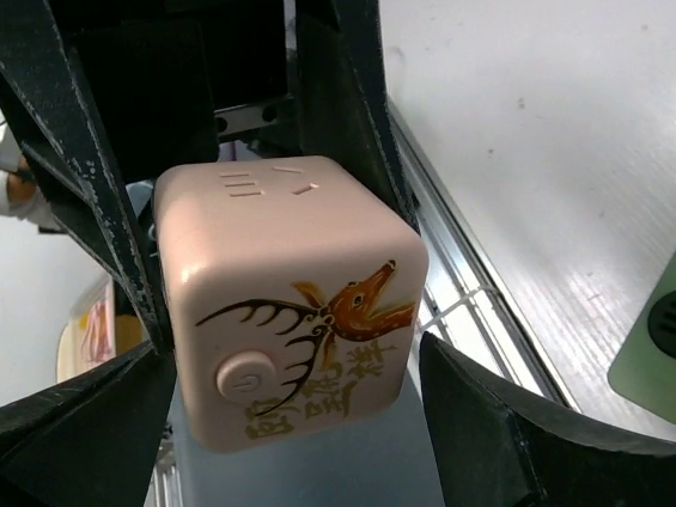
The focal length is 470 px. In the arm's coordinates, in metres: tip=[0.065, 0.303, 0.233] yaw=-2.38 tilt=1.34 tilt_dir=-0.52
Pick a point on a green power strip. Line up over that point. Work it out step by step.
Green power strip: at (647, 371)
Spot straight below the gripper: (591, 391)
Error right in the image: about 0.039 m
Error up in the image: about 0.006 m
Image right, in the arm's axes = (cos(yaw), sin(yaw)) = (cos(-2.38), sin(-2.38)) = (-0.724, -0.690)
Image up, in the arm's axes = (-sin(yaw), cos(yaw)) = (0.690, -0.724)
Move = error right * image right + error up * image up = 0.039 * (-0.724, -0.690) + 0.006 * (0.690, -0.724) = (-0.024, -0.031) m
Target = tip + move = (0.065, 0.303) + (-0.024, -0.031) = (0.041, 0.272) m
Length of the move = sqrt((-0.024)^2 + (-0.031)^2) = 0.039 m
Lined up already (within 0.02 m)? 0.039 >= 0.02, so no
